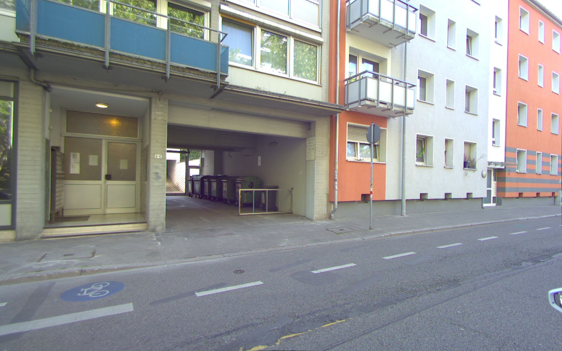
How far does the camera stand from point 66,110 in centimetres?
858

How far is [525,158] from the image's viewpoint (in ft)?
60.0

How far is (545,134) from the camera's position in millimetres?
19783

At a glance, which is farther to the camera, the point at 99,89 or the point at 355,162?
the point at 355,162

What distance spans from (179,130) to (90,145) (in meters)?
4.26

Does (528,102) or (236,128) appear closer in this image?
(236,128)

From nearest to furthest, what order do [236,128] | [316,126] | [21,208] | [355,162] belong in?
[21,208], [236,128], [316,126], [355,162]

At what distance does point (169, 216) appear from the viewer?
9.43 m

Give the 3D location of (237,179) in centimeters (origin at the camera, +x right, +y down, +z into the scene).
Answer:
(-214, 10, 1341)

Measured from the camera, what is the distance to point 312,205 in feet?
33.0

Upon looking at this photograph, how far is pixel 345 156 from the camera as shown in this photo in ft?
36.1

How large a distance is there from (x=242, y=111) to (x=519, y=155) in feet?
60.7

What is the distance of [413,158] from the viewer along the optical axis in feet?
41.2

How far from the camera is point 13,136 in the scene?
612cm

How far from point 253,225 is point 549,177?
75.1ft

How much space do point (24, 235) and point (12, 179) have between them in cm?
118

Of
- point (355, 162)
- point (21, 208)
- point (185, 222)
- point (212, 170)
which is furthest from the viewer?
point (212, 170)

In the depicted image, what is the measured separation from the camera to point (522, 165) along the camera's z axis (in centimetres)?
1805

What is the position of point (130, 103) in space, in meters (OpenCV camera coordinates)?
(-4.24, -1.99, 8.02)

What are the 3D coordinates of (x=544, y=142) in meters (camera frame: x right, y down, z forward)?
(17.87, -2.34, 19.73)

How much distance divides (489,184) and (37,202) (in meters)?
20.4

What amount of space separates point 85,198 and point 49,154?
2.11 m

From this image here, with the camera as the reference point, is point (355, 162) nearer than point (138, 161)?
No
